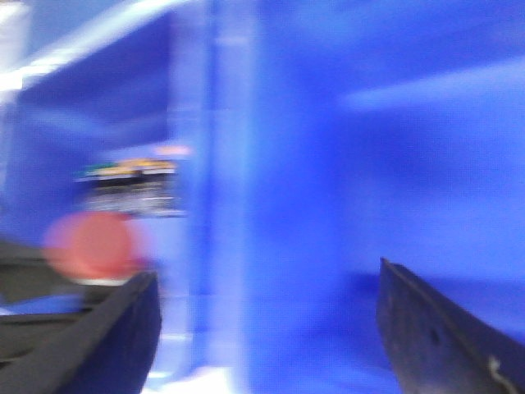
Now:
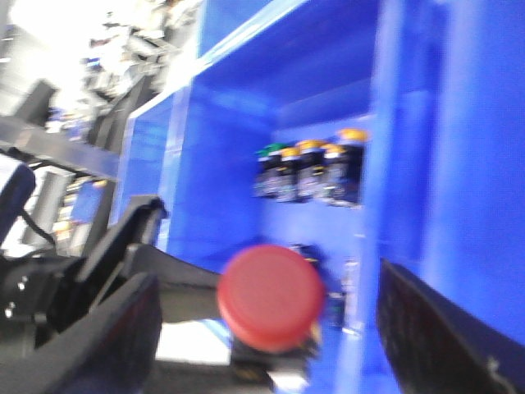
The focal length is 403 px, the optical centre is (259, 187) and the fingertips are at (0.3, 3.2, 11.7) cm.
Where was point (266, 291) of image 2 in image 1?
[99, 241]
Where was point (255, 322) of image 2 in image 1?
[94, 261]
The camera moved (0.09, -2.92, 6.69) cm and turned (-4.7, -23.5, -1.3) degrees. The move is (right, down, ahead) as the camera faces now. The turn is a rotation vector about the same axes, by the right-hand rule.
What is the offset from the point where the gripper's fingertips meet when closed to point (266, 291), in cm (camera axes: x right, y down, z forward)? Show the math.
In image 1: (99, 241)
Lens distortion: small
With the camera's turn undone = (99, 241) rotated by (4.7, 23.5, 1.3) degrees = (272, 203)
Disparity in y = 203 - 291 = -88 px
Pixels from centre = 203 - 187 = 16 px
Depth = (focal length · move down - pixels from centre · move ahead) / disparity = (403 · (-2.92) - 16 · 6.69) / (-88) = (-1176.76 - 107.04) / (-88) = -1283.8 / (-88) = 14.6 cm
Right of the camera = (x - centre x) · depth / focal length = (266 - 259) · 14.6 / 403 = 0.3 cm
Down from the camera = (y - centre y) · depth / focal length = (291 - 187) · 14.6 / 403 = 3.8 cm
From the fingertips = (right, down, depth) - fingertips = (0.3, 3.8, 14.6) - (0.3, 3.2, 11.7) = (0.0, 0.6, 2.9) cm
Would closing now pinch that exact spot? no
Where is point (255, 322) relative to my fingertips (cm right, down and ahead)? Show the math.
In image 1: (94, 261)
Lens distortion: small
With the camera's turn undone = (94, 261) rotated by (4.7, 23.5, 1.3) degrees = (267, 221)
Disparity in y = 221 - 322 = -101 px
Pixels from centre = 221 - 187 = 34 px
Depth = (focal length · move down - pixels from centre · move ahead) / disparity = (403 · (-2.92) - 34 · 6.69) / (-101) = (-1176.76 - 227.46) / (-101) = -1404.22 / (-101) = 13.9 cm
Right of the camera = (x - centre x) · depth / focal length = (255 - 259) · 13.9 / 403 = -0.1 cm
Down from the camera = (y - centre y) · depth / focal length = (322 - 187) · 13.9 / 403 = 4.7 cm
From the fingertips = (right, down, depth) - fingertips = (-0.1, 4.7, 13.9) - (0.3, 3.2, 11.7) = (-0.4, 1.5, 2.2) cm
Would closing now pinch that exact spot? no
